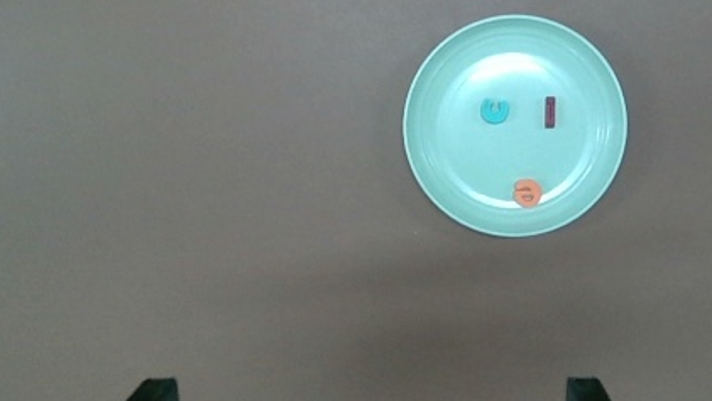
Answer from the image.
Quick one: is the plate at (514, 112) under 400 millimeters wide?
A) No B) Yes

B)

